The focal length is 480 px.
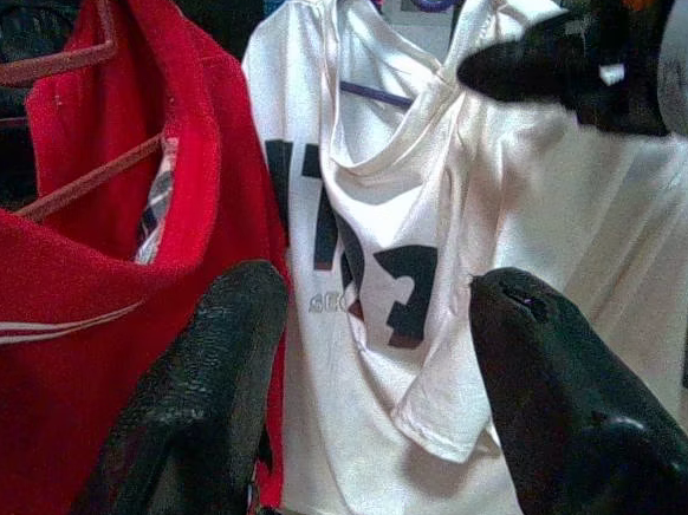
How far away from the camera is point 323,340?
45.4 centimetres

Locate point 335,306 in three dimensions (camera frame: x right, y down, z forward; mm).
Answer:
(-8, 45, 441)

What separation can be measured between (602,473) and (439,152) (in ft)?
1.003

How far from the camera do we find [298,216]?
0.422m

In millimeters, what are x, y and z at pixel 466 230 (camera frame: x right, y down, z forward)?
(85, -18, 340)

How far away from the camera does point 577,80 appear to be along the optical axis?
216 mm

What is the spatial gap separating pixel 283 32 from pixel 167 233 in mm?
212

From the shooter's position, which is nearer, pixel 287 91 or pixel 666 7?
pixel 666 7

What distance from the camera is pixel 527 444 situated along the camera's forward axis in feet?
0.250

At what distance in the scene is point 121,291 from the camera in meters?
0.194

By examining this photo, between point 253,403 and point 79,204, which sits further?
point 79,204

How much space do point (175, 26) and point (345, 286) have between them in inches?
9.49

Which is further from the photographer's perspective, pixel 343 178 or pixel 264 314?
pixel 343 178

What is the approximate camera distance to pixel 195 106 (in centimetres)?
28.1

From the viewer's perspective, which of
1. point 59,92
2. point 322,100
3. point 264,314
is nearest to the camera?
point 264,314

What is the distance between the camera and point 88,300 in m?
0.184

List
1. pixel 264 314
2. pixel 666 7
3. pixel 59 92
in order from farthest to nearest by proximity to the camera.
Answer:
pixel 59 92
pixel 666 7
pixel 264 314

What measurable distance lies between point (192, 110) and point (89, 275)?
0.140 meters

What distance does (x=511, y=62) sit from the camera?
23.6 centimetres

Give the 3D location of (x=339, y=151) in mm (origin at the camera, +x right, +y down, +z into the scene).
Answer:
(-3, -82, 380)

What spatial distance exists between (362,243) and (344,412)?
0.578 feet

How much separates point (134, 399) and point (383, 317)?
13.84 inches

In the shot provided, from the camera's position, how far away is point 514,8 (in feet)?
0.941
